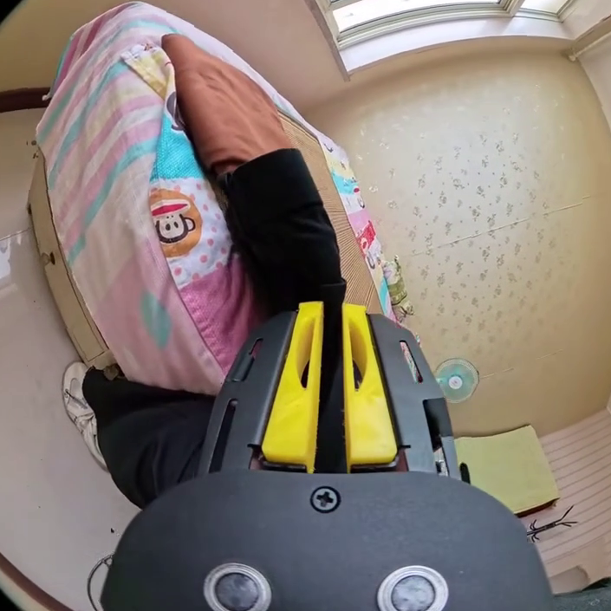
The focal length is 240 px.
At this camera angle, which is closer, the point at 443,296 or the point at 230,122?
the point at 230,122

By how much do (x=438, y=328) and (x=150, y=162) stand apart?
2512mm

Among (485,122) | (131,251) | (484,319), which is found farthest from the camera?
(484,319)

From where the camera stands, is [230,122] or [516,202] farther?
[516,202]

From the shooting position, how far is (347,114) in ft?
5.80

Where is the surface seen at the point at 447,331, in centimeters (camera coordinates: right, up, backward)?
(142.3, -26.2, -218.5)

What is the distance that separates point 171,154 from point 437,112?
2276mm

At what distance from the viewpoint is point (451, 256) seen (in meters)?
1.93

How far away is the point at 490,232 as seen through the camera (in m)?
1.72

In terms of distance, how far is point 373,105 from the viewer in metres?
1.67

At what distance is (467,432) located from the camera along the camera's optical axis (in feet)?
8.29

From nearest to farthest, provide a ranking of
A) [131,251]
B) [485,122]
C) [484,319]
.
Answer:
[131,251], [485,122], [484,319]

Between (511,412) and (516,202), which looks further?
(511,412)

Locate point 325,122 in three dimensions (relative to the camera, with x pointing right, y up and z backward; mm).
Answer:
(132, 1650, -1853)

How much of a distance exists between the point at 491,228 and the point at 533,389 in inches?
82.29

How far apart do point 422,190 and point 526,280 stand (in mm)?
1350

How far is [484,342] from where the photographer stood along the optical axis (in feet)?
6.84

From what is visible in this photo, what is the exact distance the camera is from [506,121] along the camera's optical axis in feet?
4.22

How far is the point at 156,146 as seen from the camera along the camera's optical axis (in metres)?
0.30

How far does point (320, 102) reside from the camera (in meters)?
1.76

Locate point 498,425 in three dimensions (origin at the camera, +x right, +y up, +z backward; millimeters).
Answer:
(2512, -1604, -2341)

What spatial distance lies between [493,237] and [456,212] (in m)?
0.43

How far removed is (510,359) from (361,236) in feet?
7.21
